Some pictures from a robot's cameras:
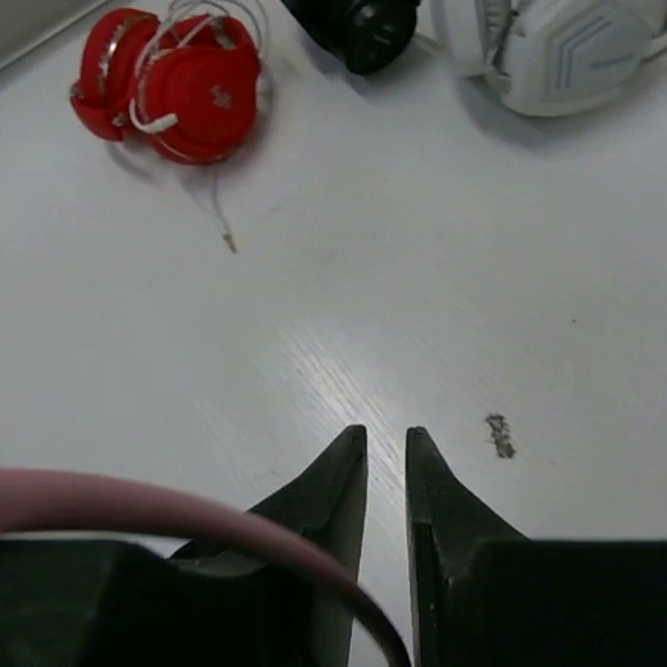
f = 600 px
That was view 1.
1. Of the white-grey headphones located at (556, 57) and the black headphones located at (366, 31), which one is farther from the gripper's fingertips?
The black headphones
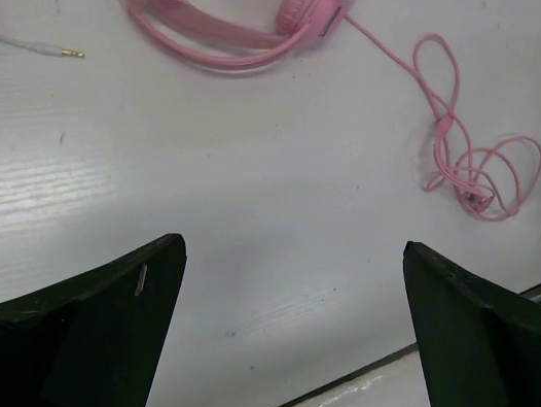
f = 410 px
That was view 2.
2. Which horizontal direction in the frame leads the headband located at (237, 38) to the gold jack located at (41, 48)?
Left
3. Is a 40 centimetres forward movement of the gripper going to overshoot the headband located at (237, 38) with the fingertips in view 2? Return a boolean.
True
